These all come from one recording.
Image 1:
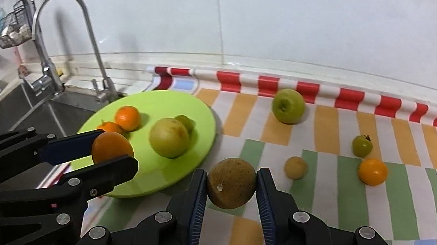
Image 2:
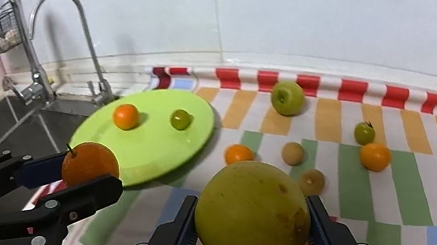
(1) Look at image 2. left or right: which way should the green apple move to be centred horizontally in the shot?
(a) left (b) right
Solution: (a)
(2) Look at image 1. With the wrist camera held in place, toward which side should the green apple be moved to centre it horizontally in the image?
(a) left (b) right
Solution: (a)
